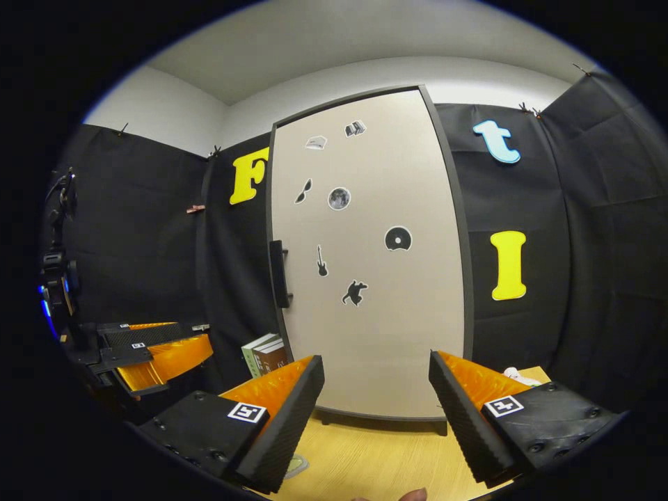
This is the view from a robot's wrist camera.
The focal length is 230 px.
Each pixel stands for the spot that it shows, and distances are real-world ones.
Find the distance between the spot at pixel column 245, row 207 and the spot at pixel column 267, row 319. Tell me briefly.
Estimated: 0.507 m.
distance camera the spot at pixel column 345, row 283
Tell me briefly.
Depth: 0.378 m.
At what distance from the camera does the spot at pixel column 415, row 245 appear? Tell me briefly.
Maybe 0.325 m.
How far from the camera would you say the spot at pixel column 245, row 207 is? Tell me briefly.
Somewhere near 0.856 m.
how far is it the spot at pixel column 291, row 122 to the spot at pixel column 415, row 245
Answer in a sentence.
My estimate is 0.424 m.
